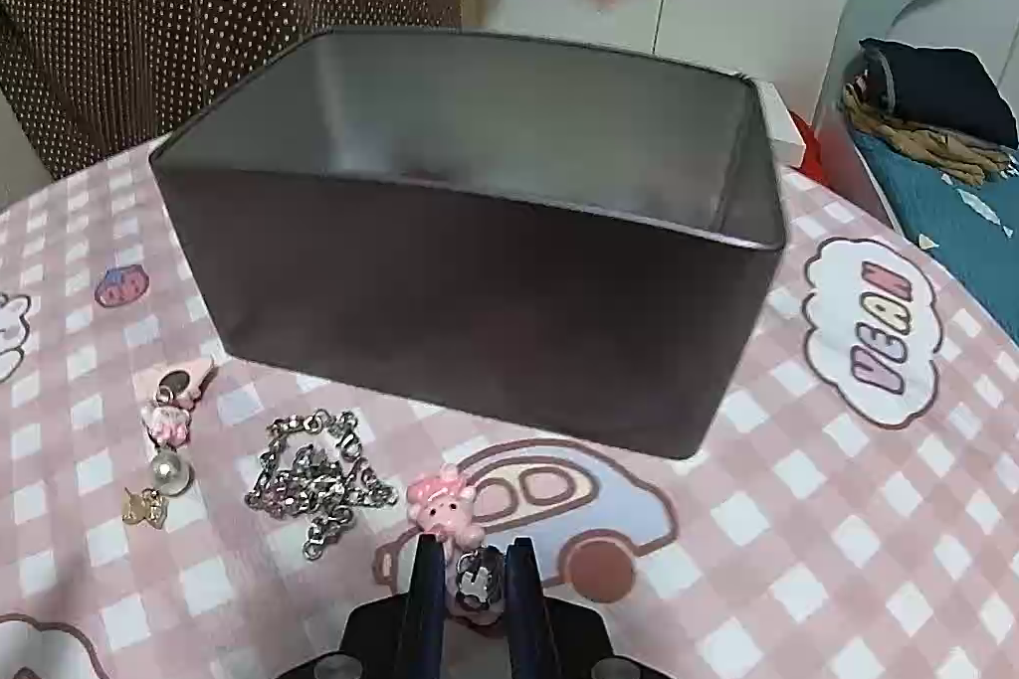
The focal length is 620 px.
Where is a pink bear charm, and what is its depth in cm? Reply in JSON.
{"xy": [441, 498], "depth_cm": 14.2}
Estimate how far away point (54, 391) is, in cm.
17.0
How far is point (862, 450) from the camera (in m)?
0.15
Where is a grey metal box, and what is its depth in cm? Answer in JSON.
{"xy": [534, 233], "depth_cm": 11.1}
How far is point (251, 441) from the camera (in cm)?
15.8
